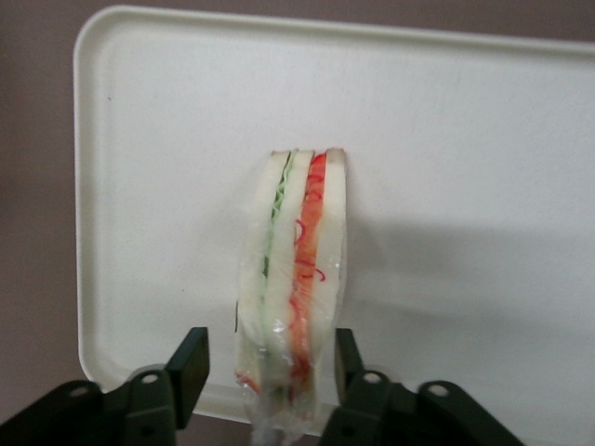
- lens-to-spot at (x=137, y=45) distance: 22.6 cm
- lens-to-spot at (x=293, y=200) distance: 18.0 cm
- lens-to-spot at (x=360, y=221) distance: 23.3 cm
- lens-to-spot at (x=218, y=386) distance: 26.7 cm
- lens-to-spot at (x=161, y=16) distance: 22.1 cm
